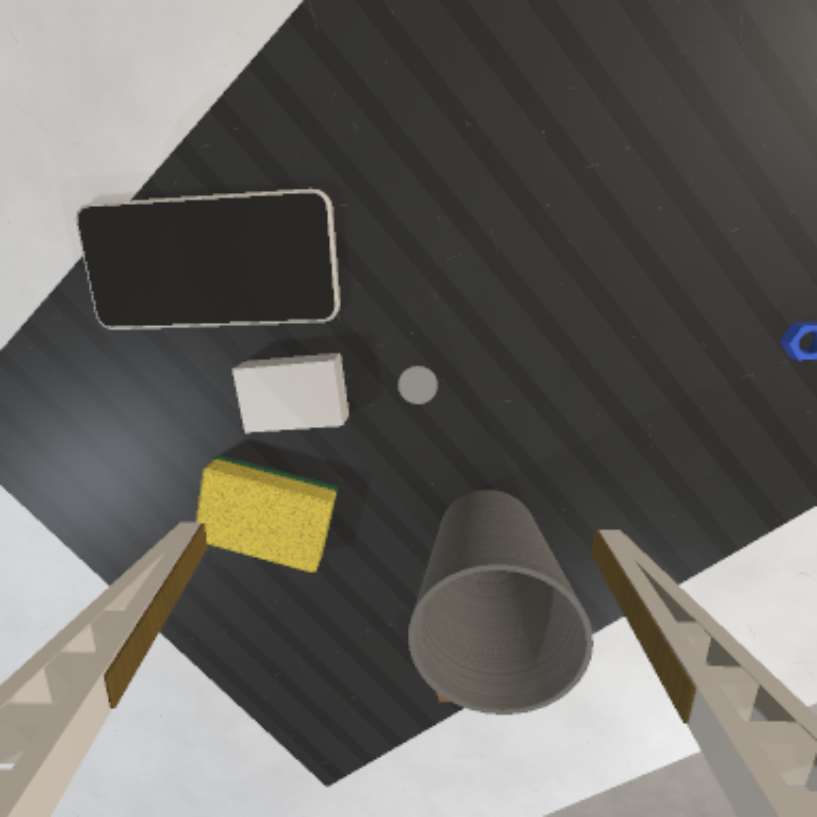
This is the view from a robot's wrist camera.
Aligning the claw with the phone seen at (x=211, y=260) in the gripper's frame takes eleven centimetres left and four centimetres up.
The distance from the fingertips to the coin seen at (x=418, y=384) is twenty-four centimetres.
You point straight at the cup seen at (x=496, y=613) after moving six centimetres right and seventeen centimetres down.
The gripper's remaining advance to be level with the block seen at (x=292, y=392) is twenty-two centimetres.
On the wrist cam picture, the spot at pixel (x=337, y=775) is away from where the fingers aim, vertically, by thirty-eight centimetres down.
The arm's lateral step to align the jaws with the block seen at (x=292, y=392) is seven centimetres left.
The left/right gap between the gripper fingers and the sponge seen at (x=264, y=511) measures nine centimetres left.
